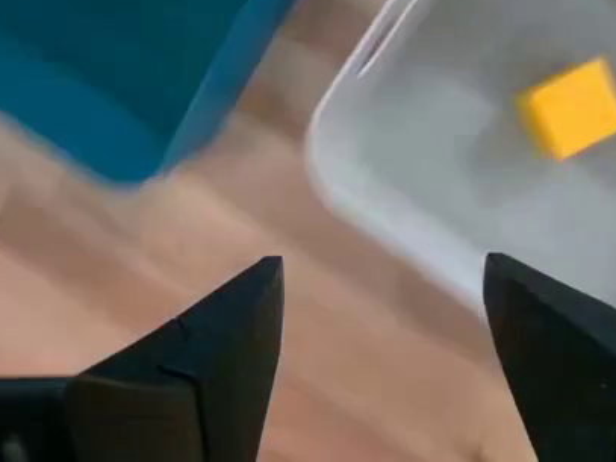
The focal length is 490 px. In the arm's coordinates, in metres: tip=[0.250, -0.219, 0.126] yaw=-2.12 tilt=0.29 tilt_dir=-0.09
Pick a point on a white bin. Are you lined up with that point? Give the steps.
White bin: at (456, 205)
Spot straight below the gripper: (394, 230)
Offset right in the image ≈ 0.028 m
Offset up in the image ≈ -0.002 m
Image right, in the arm's axes = (cos(yaw), sin(yaw)) = (cos(-2.12), sin(-2.12)) = (-0.522, -0.853)
Image up, in the arm's axes = (-sin(yaw), cos(yaw)) = (0.853, -0.522)
Move = offset right · image right + offset up · image up = 0.028 · (-0.522, -0.853) + (-0.002) · (0.853, -0.522) = (-0.016, -0.023) m
Goal = tip + move = (0.250, -0.219) + (-0.016, -0.023) = (0.234, -0.242) m
Length of the move = √((-0.016)² + (-0.023)²) = 0.028 m
Lined up (within 0.02 m)? 0.028 ≥ 0.02, so no
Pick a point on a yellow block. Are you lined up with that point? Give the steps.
Yellow block: at (577, 108)
Spot straight below the gripper: (394, 230)
Offset right in the image ≈ 0.072 m
Offset up in the image ≈ 0.043 m
Image right, in the arm's axes = (cos(yaw), sin(yaw)) = (cos(-2.12), sin(-2.12)) = (-0.522, -0.853)
Image up, in the arm's axes = (-sin(yaw), cos(yaw)) = (0.853, -0.522)
Move = offset right · image right + offset up · image up = 0.072 · (-0.522, -0.853) + 0.043 · (0.853, -0.522) = (-0.001, -0.084) m
Goal = tip + move = (0.250, -0.219) + (-0.001, -0.084) = (0.249, -0.303) m
Length of the move = √((-0.001)² + (-0.084)²) = 0.084 m
Lined up (within 0.02 m)? 0.084 ≥ 0.02, so no
